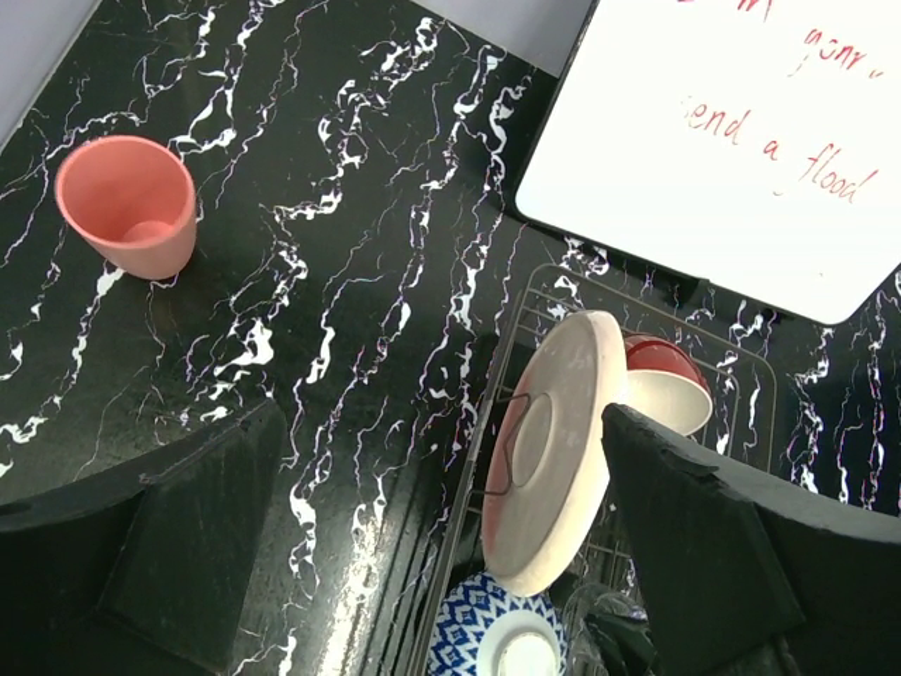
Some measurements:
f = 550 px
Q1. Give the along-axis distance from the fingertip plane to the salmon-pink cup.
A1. 0.263 meters

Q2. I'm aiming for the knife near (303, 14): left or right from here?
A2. not in this picture

